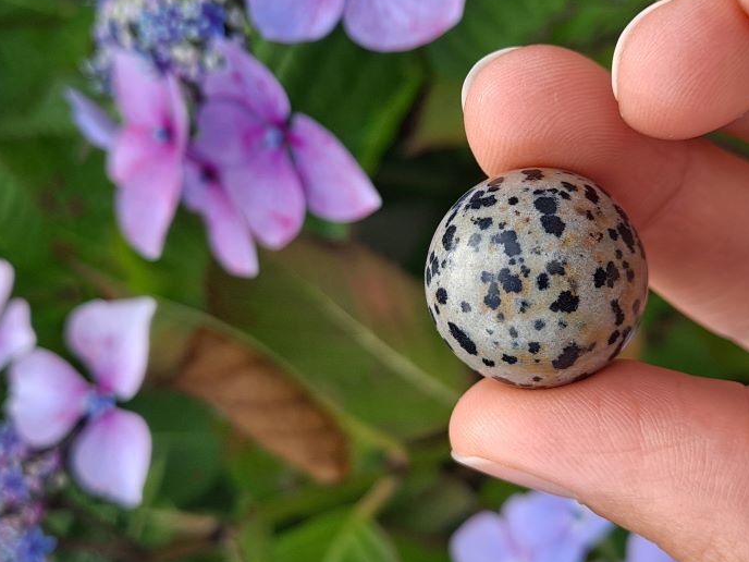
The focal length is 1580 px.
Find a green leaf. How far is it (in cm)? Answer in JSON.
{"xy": [347, 334], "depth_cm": 23.4}
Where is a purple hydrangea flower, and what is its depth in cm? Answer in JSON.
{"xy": [266, 165], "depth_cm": 21.4}
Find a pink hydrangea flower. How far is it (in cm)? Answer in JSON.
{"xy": [91, 402], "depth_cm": 23.6}
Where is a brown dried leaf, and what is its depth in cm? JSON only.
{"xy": [264, 405], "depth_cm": 23.6}
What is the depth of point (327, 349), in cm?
23.4
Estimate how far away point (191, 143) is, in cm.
21.6
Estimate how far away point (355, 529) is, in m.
0.239
